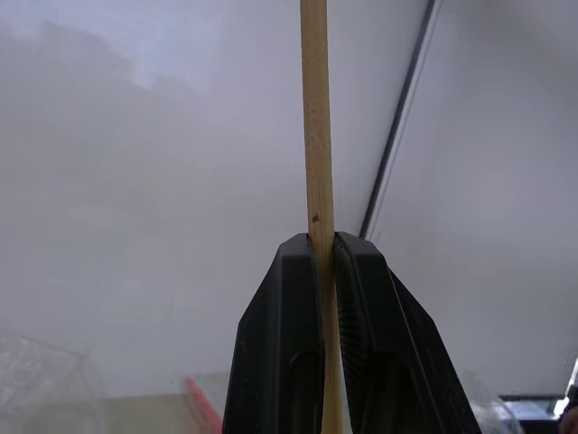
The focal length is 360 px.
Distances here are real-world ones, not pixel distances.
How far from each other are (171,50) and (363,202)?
0.443 metres

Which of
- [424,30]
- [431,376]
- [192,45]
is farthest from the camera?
[424,30]

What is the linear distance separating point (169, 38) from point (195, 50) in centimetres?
3.8

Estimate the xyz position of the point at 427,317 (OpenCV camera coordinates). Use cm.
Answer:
(2.6, 1.9, 6.8)

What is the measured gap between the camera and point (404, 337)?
0.062 metres

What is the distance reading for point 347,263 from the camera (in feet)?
0.257

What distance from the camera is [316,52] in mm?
94

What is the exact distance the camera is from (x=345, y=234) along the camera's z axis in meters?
0.094

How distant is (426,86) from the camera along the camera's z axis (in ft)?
2.312

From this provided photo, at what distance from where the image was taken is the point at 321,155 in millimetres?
97

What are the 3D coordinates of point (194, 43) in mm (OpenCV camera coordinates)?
(-135, -249, 508)

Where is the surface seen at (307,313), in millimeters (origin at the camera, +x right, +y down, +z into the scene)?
(3, 17, 64)

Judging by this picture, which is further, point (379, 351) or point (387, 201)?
point (387, 201)

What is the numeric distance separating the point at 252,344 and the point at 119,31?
53.3 centimetres

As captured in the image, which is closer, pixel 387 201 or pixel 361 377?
pixel 361 377

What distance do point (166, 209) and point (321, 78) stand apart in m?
0.511

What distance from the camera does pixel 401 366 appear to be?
0.059 meters

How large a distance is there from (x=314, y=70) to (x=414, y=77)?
2.268 ft

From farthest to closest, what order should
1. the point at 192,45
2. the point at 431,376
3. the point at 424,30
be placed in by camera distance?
the point at 424,30
the point at 192,45
the point at 431,376

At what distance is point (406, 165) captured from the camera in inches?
29.13

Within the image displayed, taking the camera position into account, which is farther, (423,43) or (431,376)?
(423,43)

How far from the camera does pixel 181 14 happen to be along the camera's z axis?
1.604 ft
